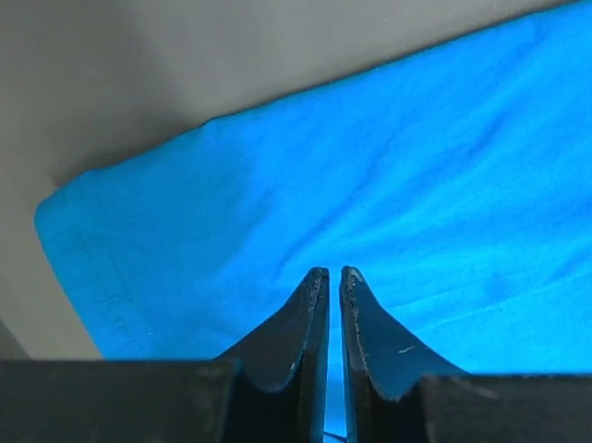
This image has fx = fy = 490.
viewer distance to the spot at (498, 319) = 21.5 cm
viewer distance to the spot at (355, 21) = 16.8 cm
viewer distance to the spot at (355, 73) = 17.6 cm
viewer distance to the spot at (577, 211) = 19.2 cm
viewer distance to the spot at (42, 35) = 17.5 cm
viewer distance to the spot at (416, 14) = 16.6 cm
